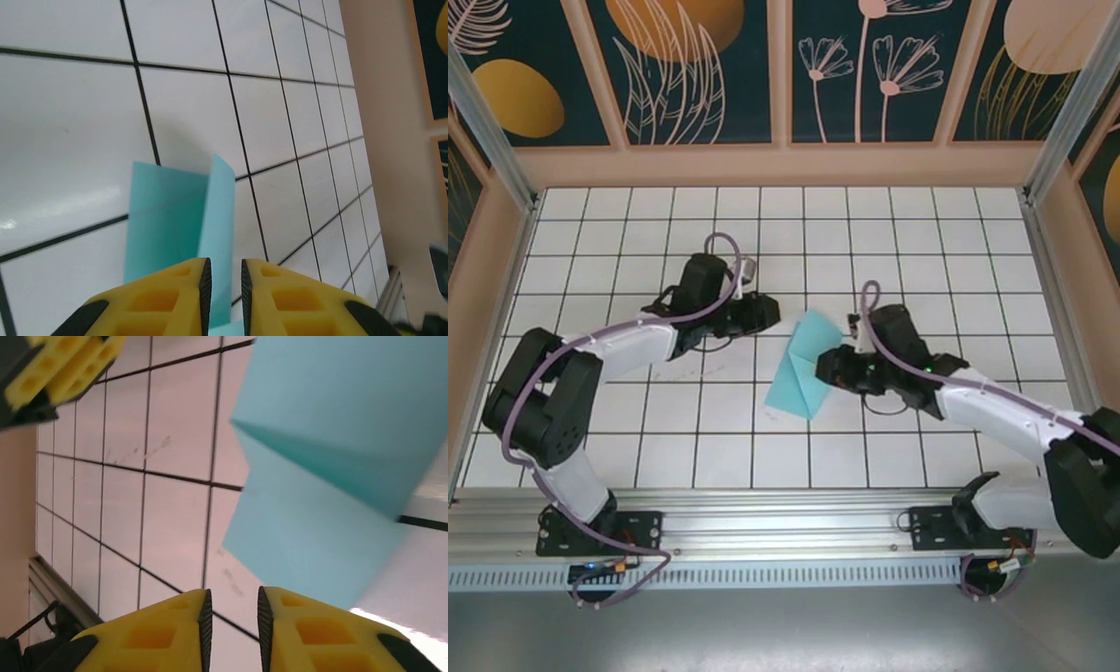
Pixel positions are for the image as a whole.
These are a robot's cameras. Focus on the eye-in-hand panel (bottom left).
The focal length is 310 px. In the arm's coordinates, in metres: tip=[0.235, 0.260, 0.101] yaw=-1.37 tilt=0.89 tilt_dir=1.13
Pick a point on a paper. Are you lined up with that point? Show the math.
Paper: at (353, 434)
Going straight down, the gripper lands at: (358, 557)
Gap right in the image ≈ 0.000 m
Gap up in the image ≈ 0.064 m
Image right, in the arm's axes = (cos(yaw), sin(yaw)) = (cos(-1.37), sin(-1.37)) = (0.199, -0.980)
Image up, in the arm's axes = (-sin(yaw), cos(yaw)) = (0.980, 0.199)
Move = gap right * image right + gap up * image up = 0.000 * (0.199, -0.980) + 0.064 * (0.980, 0.199) = (0.063, 0.013) m
Goal = tip + move = (0.235, 0.260) + (0.063, 0.013) = (0.298, 0.273) m
Length of the move = sqrt(0.063^2 + 0.013^2) = 0.064 m
Lined up (within 0.02 m)? 0.064 >= 0.02, so no
